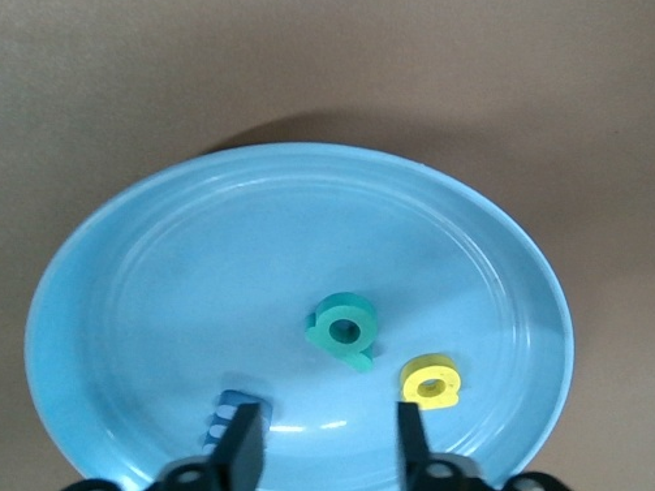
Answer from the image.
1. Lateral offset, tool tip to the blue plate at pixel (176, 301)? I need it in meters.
left by 0.058 m
